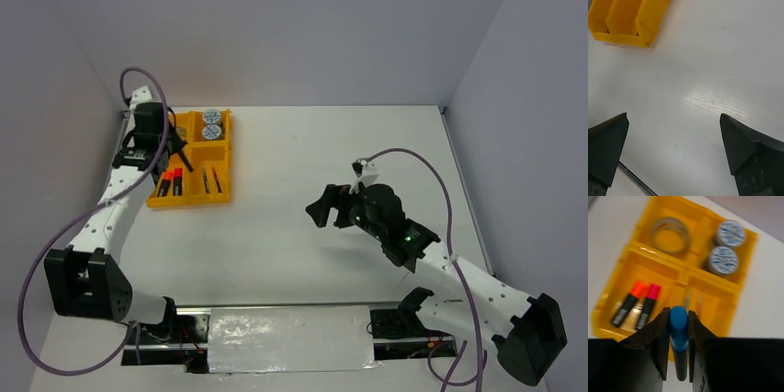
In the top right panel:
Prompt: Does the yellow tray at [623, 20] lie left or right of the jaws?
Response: Left.

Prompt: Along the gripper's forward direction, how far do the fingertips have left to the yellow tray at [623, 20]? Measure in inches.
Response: 15.2 in.

